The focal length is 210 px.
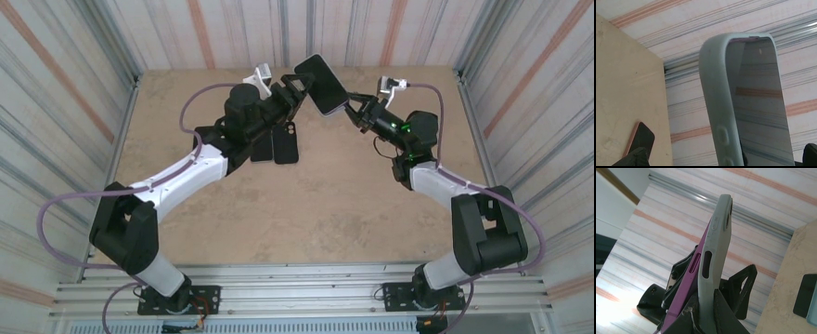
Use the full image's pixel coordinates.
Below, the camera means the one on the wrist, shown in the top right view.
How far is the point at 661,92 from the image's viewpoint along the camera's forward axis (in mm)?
706

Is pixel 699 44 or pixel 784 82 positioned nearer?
pixel 784 82

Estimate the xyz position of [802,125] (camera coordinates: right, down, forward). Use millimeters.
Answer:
(296, 130, 623)

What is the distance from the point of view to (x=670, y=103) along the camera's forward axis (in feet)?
2.618

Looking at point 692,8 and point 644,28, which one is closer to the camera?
point 692,8

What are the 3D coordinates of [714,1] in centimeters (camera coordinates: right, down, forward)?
(2.0, -21.0, 54.3)

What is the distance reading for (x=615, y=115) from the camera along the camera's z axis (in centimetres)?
48.5

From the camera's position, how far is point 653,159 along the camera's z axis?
57.1 cm

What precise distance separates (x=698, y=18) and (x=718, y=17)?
56mm

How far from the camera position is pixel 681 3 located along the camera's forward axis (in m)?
0.534

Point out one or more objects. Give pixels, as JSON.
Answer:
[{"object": "glossy dark phone screen", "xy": [767, 139]}]

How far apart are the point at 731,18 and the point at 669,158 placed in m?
0.458

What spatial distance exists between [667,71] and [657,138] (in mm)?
282

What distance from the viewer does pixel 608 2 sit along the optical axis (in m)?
0.499

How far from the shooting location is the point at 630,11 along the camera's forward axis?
533mm

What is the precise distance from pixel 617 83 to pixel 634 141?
143mm

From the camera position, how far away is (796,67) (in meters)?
0.677

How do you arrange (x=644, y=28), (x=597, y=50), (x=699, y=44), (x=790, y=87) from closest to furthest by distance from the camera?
(x=597, y=50) → (x=644, y=28) → (x=790, y=87) → (x=699, y=44)
